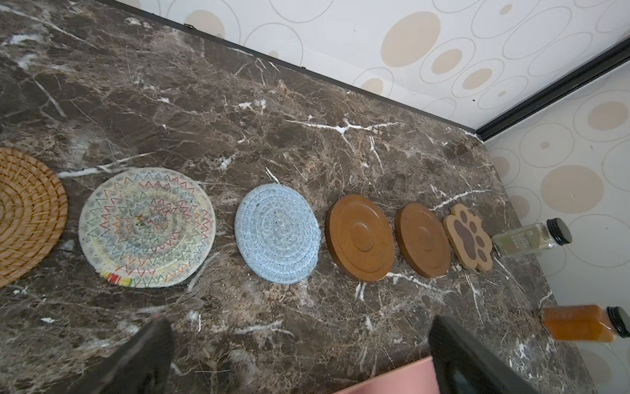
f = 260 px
* **the coasters at pixel (275, 234) observed depth:** 29 cm.
* **depth at the spot at (407, 56):** 50 cm.
* **depth offset the spot at (79, 266) relative to the spot at (143, 374):** 12 cm.
* **the spot at (341, 351) z distance from camera:** 29 cm.
* **the spot at (147, 314) camera depth:** 21 cm.
* **the spot at (595, 229) or the spot at (225, 293) farther away:** The spot at (595, 229).
